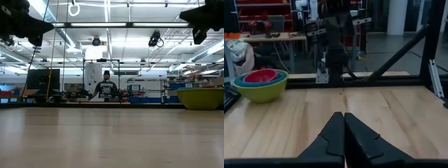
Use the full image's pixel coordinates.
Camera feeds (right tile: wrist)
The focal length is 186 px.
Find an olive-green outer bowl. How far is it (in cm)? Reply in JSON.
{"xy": [264, 91], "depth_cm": 59.1}
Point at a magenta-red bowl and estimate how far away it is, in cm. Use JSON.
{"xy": [261, 76], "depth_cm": 68.8}
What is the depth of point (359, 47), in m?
3.61
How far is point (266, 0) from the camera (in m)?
3.28
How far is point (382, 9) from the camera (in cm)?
484.6
